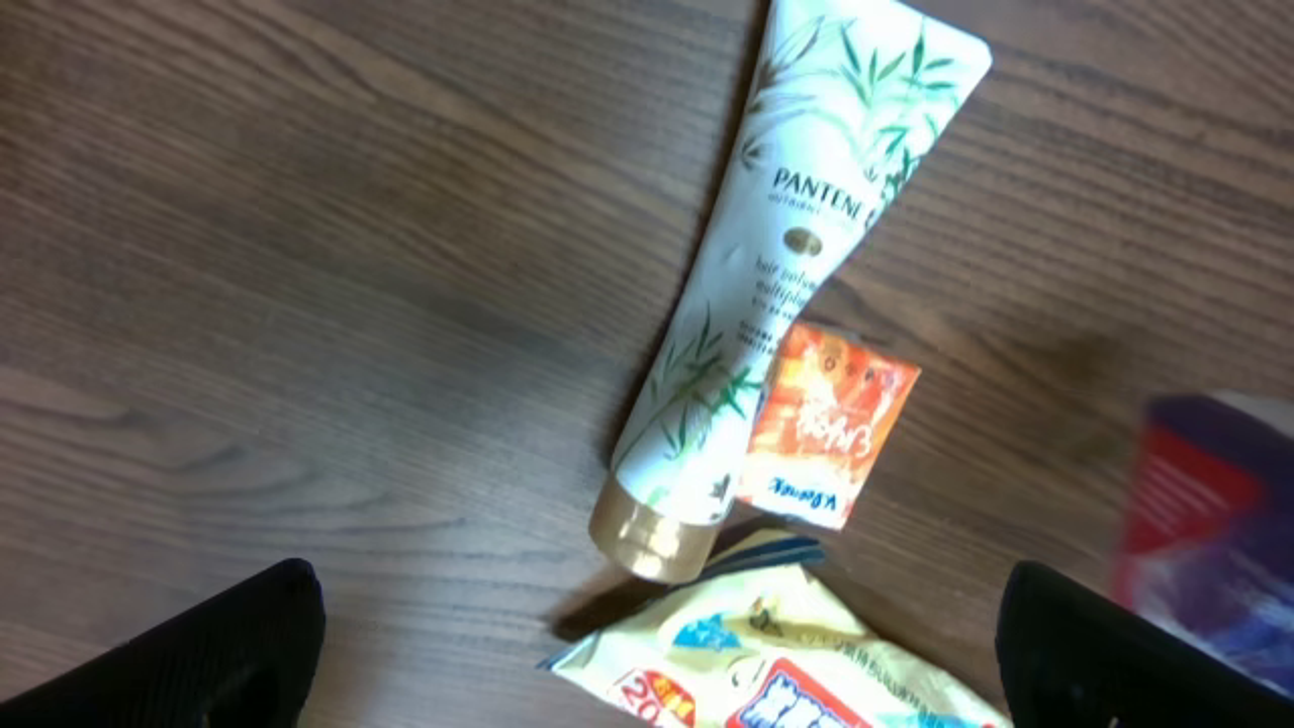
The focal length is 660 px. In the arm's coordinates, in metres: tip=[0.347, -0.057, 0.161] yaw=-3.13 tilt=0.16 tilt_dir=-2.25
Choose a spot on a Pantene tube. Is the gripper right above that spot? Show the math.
Pantene tube: at (870, 71)
Spot straight below the gripper: (603, 308)
Offset right in the picture ≈ 0.083 m
Offset up in the picture ≈ 0.084 m
Picture right, in the arm's axes = (cos(yaw), sin(yaw)) = (cos(-3.13), sin(-3.13)) = (-1.000, -0.012)
Picture up, in the arm's axes = (-sin(yaw), cos(yaw)) = (0.012, -1.000)
Move = offset right · picture right + offset up · picture up = 0.083 · (-1.000, -0.012) + 0.084 · (0.012, -1.000) = (-0.082, -0.085) m
Target = tip + move = (0.347, -0.057) + (-0.082, -0.085) = (0.265, -0.142) m
Distance to move = √((-0.082)² + (-0.085)²) = 0.118 m
Lined up (within 0.02 m)? 0.118 ≥ 0.02, so no
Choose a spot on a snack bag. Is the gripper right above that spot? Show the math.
Snack bag: at (838, 385)
Spot straight below the gripper: (603, 308)
Offset right in the picture ≈ 0.085 m
Offset up in the picture ≈ -0.022 m
Picture right, in the arm's axes = (cos(yaw), sin(yaw)) = (cos(-3.13), sin(-3.13)) = (-1.000, -0.012)
Picture up, in the arm's axes = (-sin(yaw), cos(yaw)) = (0.012, -1.000)
Move = offset right · picture right + offset up · picture up = 0.085 · (-1.000, -0.012) + (-0.022) · (0.012, -1.000) = (-0.085, 0.021) m
Target = tip + move = (0.347, -0.057) + (-0.085, 0.021) = (0.262, -0.036) m
Distance to move = √((-0.085)² + 0.021²) = 0.088 m
Lined up (within 0.02 m)? 0.088 ≥ 0.02, so no
